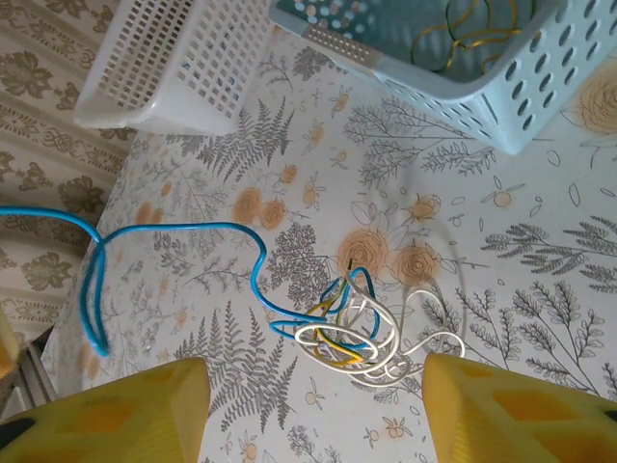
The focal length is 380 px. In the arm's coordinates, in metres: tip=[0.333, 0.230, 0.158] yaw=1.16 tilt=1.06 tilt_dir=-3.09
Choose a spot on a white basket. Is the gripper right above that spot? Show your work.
White basket: at (176, 63)
Going straight down, the gripper lands at: (484, 393)
Error right in the image ≈ -0.170 m
Error up in the image ≈ 0.266 m
Image right, in the arm's axes = (cos(yaw), sin(yaw)) = (cos(1.16), sin(1.16)) = (0.399, 0.917)
Image up, in the arm's axes = (-sin(yaw), cos(yaw)) = (-0.917, 0.399)
Move = error right × image right + error up × image up = -0.170 × (0.399, 0.917) + 0.266 × (-0.917, 0.399) = (-0.312, -0.050) m
Goal = tip + move = (0.333, 0.230) + (-0.312, -0.050) = (0.021, 0.180) m
Distance to move = √((-0.312)² + (-0.050)²) = 0.316 m
Lined up (within 0.02 m)? 0.316 ≥ 0.02, so no
